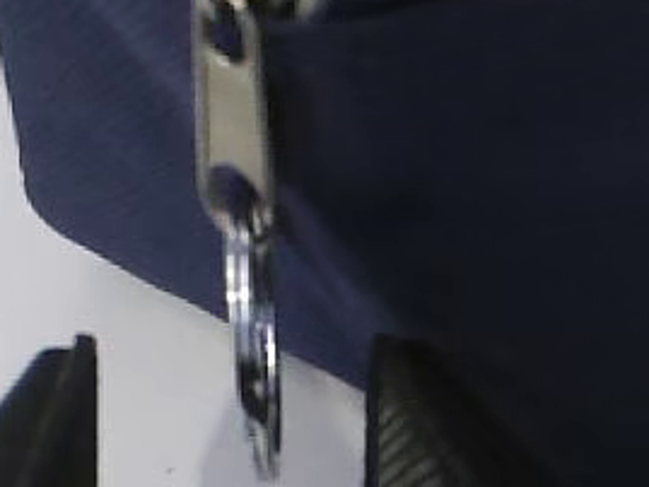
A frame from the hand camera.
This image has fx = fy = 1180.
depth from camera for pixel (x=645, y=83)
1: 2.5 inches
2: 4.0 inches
2: 4.0 inches
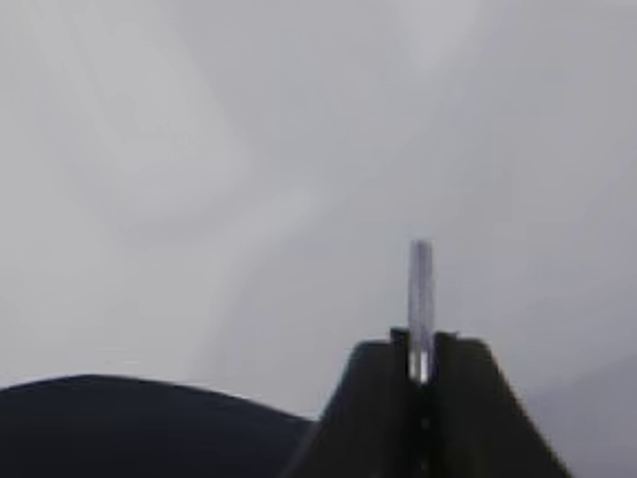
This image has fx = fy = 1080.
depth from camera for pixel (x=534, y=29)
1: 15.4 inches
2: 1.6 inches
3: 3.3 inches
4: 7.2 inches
1: 15.4 inches
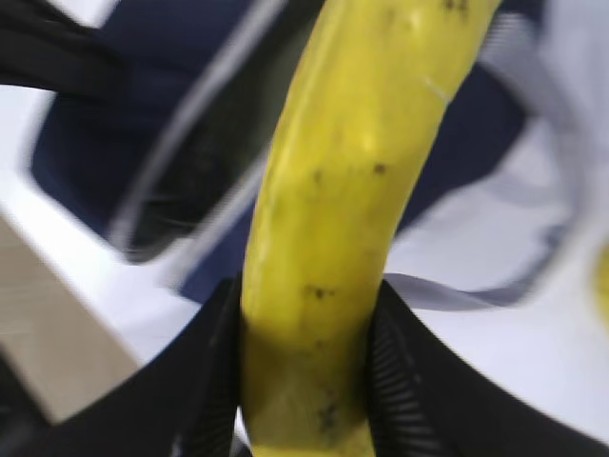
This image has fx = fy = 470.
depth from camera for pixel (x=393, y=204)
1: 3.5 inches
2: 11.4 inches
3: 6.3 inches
1: 3.5 inches
